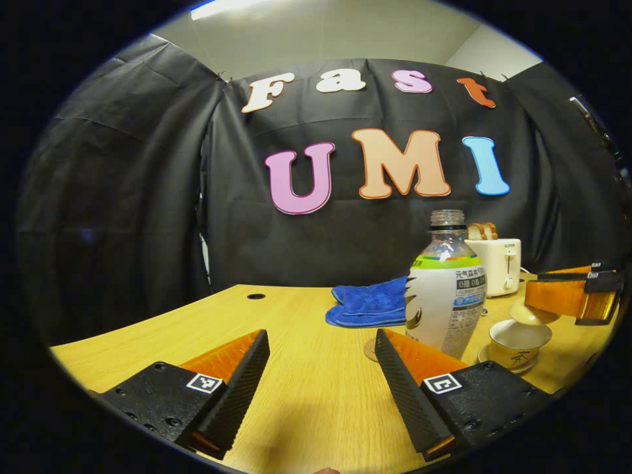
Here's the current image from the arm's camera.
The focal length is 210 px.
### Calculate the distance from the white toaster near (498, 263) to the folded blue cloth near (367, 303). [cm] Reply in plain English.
33.9 cm or so.

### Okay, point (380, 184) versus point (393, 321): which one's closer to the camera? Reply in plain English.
The nearer one is point (393, 321).

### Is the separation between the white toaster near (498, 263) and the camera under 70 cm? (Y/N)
Y.

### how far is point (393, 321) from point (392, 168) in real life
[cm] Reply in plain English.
I'd say 58.1 cm.

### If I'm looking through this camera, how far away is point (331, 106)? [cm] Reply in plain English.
I'd estimate 74.2 cm.

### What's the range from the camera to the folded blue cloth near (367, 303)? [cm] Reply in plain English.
It's about 43.5 cm away.

